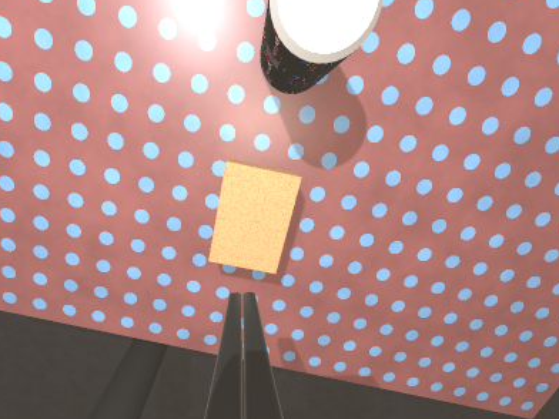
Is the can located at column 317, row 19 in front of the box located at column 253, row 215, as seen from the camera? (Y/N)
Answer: Y
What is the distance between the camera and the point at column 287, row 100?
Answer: Roughly 295 mm from the viewpoint.
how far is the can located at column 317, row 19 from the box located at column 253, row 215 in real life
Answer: Straight line: 159 mm.
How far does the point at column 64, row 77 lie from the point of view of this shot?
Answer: 260 mm, roughly.
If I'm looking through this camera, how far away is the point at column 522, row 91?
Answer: 326 mm or so.
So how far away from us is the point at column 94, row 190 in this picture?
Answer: That's 287 mm.
